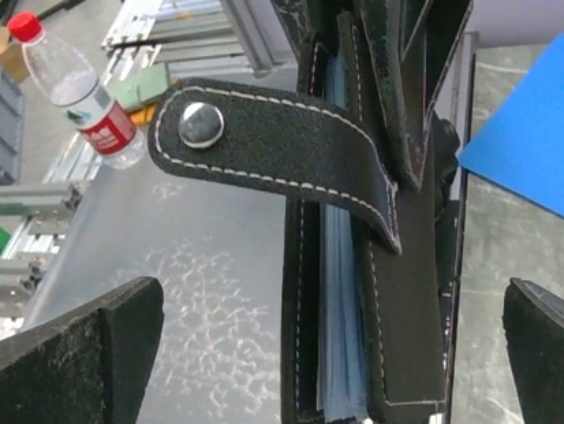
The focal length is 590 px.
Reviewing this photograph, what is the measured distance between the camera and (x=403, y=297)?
0.15 meters

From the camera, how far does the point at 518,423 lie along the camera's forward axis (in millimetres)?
476

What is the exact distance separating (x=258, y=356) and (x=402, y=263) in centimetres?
46.8

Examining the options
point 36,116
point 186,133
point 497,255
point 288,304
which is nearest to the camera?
point 186,133

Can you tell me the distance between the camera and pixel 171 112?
0.408 feet

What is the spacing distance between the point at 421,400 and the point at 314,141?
70 mm

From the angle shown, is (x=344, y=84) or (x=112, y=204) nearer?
(x=344, y=84)

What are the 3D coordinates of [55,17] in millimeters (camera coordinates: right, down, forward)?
(-1081, -941, 3016)

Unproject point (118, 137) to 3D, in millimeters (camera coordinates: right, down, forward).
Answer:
(-209, -96, 801)

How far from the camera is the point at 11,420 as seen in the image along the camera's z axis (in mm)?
90

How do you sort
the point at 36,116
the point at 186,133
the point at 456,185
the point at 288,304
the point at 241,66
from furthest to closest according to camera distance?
the point at 36,116 > the point at 241,66 > the point at 456,185 > the point at 288,304 > the point at 186,133

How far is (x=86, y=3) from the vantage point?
9.747ft

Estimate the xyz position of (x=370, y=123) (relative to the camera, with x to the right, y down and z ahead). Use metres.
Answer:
(0.024, -0.023, 0.156)

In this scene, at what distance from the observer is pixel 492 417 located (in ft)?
1.60

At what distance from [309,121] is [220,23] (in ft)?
3.00

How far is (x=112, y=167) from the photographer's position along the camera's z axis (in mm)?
851

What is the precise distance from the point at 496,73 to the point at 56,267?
60.1 cm

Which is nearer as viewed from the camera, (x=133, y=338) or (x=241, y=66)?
(x=133, y=338)

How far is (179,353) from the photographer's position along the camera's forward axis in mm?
633

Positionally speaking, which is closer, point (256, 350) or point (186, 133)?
point (186, 133)

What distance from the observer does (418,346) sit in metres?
0.15

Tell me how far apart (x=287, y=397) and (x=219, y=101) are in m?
0.07

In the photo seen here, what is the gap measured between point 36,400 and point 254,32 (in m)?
0.78
